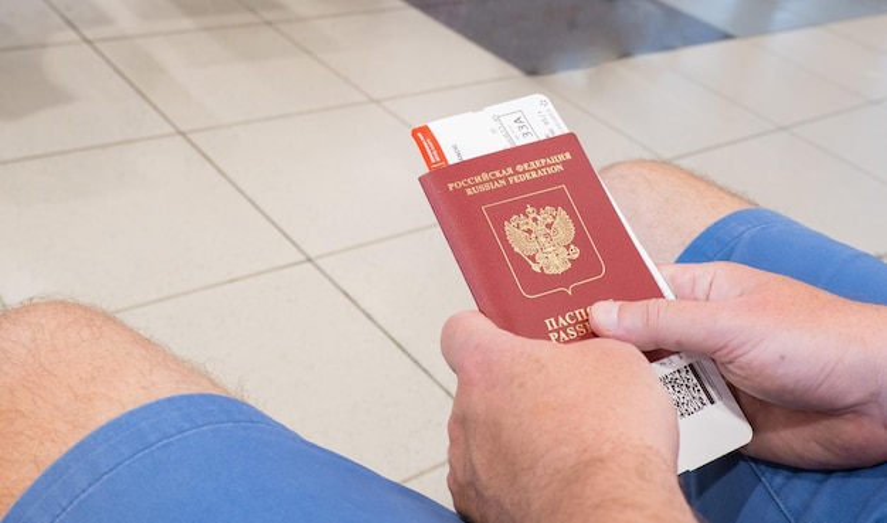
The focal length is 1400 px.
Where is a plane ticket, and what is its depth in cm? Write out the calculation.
Location: (488, 131)
Endpoints: (420, 148), (557, 114)
Span in the image = √((557 − 420)² + (148 − 114)²) = 141 px
Physical span ≈ 7.7 cm
Depth = focal length × physical span ÷ span in the image = 1400 × 7.7 ÷ 141 = 76.5 cm
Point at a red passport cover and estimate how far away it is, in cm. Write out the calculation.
Location: (539, 238)
Endpoints: (451, 165), (658, 355)
Span in the image = √((658 − 451)² + (355 − 165)²) = 281 px
Physical span ≈ 14.8 cm
Depth = focal length × physical span ÷ span in the image = 1400 × 14.8 ÷ 281 = 73.7 cm
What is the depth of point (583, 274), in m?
0.738
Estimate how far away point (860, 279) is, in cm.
83.8
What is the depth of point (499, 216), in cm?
73.6
